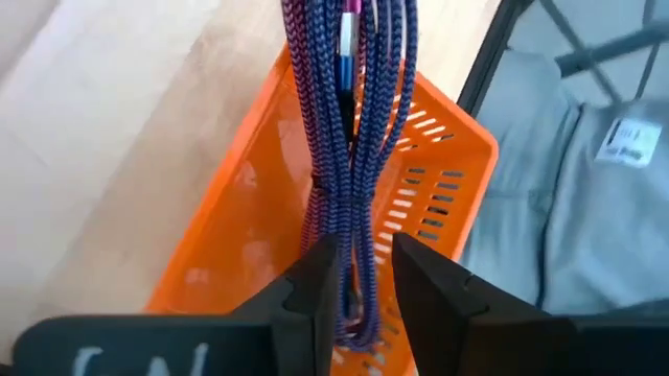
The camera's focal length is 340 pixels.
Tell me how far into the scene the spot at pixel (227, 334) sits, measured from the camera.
4 cm
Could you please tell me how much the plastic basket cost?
I can't tell what the basket cost from the photo.
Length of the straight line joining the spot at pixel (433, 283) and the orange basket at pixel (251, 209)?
13 cm
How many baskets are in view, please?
There is one basket in view.
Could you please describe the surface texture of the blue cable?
It has a braided, woven texture with small light flecks.
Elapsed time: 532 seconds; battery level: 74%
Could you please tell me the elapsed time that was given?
532 seconds
